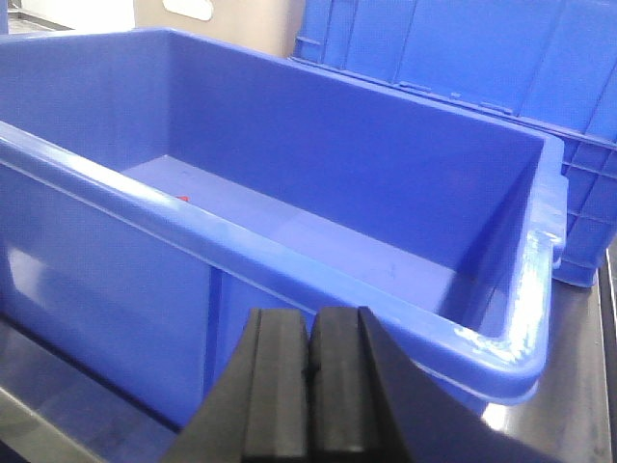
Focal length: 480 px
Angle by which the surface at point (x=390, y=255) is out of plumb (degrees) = 88
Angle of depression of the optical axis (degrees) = 30
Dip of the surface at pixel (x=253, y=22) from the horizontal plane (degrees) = 88
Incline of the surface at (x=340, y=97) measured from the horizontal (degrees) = 88
